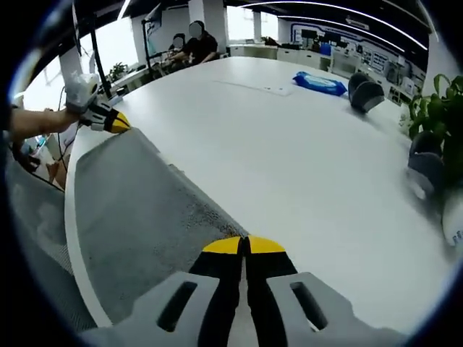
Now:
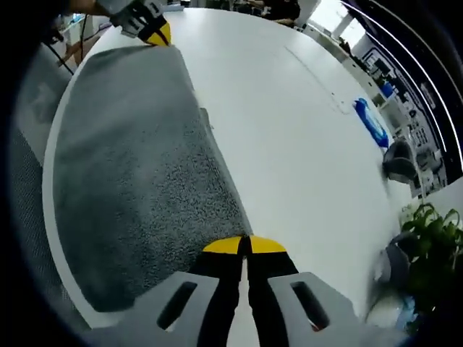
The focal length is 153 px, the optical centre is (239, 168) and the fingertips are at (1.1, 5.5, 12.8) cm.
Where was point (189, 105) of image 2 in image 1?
[159, 167]
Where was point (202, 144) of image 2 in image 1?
[181, 189]
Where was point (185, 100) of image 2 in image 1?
[155, 164]
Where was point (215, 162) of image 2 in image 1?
[195, 196]
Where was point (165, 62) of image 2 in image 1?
[132, 142]
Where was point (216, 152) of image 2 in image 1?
[193, 188]
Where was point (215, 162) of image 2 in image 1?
[196, 196]
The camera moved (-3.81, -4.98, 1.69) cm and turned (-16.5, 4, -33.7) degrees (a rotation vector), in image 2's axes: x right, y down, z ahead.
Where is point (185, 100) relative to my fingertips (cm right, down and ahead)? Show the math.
In image 1: (155, 164)
Lens distortion: large, but it mostly cancels out here
With the camera's turn undone = (155, 164) rotated by (16.5, -4, 33.7) degrees = (164, 62)
Shift in y = 62 - 100 = -38 px
Pixels from centre = 62 - 168 = -106 px
Depth = (focal length * move down - pixels from centre * move ahead) / shift = (153 * (-4.98) - (-106) * 1.69) / (-38) = (-761.94 - (-179.14)) / (-38) = -582.8 / (-38) = 15.3 cm
Right of the camera: about -6.1 cm
Down from the camera: about -7.8 cm
From the fingertips = (right, down, depth) - fingertips = (-6.1, -7.8, 15.3) - (1.1, 5.5, 12.8) = (-7.2, -13.3, 2.5) cm
Would closing now pinch that exact spot? no
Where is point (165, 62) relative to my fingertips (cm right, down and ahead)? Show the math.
In image 1: (132, 142)
Lens distortion: too large to triangulate
Depth: about 16.2 cm
Right of the camera: about -10.8 cm
Down from the camera: about -15.4 cm
From the fingertips = (right, down, depth) - fingertips = (-10.8, -15.4, 16.2) - (1.1, 5.5, 12.8) = (-11.9, -20.9, 3.4) cm
Would closing now pinch that exact spot? no
